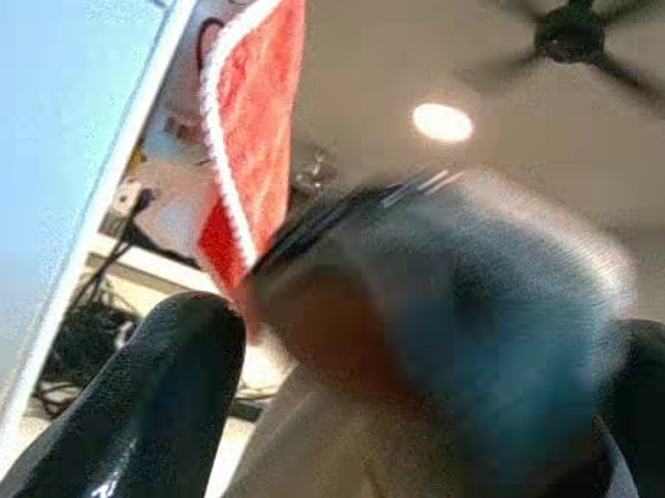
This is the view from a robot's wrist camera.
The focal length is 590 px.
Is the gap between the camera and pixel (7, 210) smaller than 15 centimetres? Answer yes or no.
No

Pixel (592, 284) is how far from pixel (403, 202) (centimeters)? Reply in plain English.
Somewhere around 2.8 centimetres.

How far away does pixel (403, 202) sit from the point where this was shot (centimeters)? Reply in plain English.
8.1 centimetres.

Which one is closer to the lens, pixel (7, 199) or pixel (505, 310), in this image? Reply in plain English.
Should be pixel (505, 310).

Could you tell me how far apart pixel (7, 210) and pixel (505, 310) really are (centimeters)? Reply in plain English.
I get 28.1 centimetres.

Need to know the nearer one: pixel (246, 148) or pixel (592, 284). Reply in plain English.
pixel (592, 284)

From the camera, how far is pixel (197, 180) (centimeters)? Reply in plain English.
40.3 centimetres, roughly.

